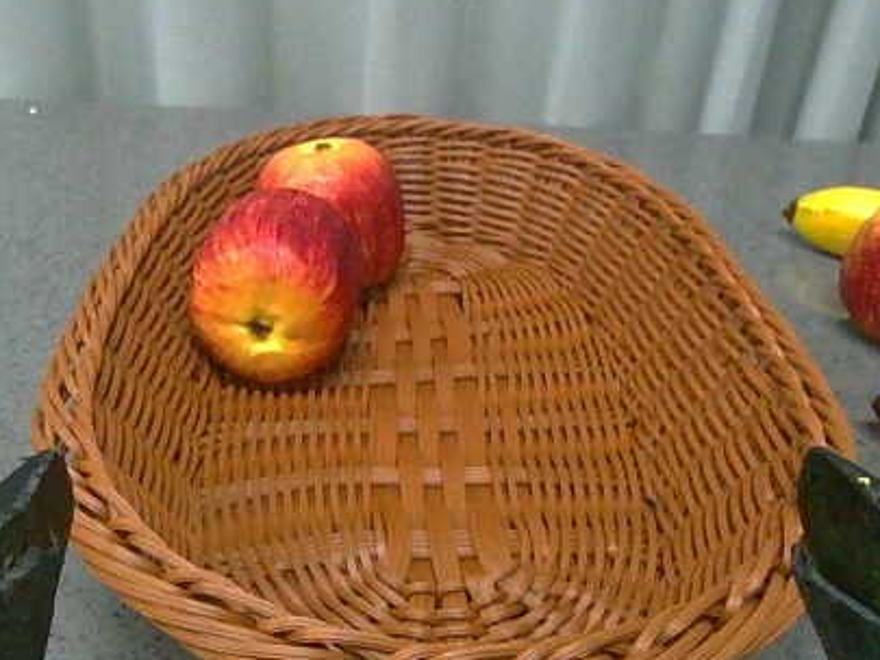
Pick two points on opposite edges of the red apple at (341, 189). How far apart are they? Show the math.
Real size: about 6.7 cm
Edges: (294, 146), (404, 248)
Size in the image = sqrt((404 - 294)^2 + (248 - 146)^2) = 150 px
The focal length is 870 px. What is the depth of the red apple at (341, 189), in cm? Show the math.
Depth = focal length * real size / size in the image = 870 * 6.7 / 150 = 38.9 cm
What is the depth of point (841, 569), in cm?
8.9
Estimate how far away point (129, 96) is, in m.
0.708
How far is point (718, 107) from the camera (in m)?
0.660
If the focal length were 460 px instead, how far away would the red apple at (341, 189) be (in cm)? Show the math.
Depth = focal length * real size / size in the image = 460 * 6.7 / 150 = 20.5 cm
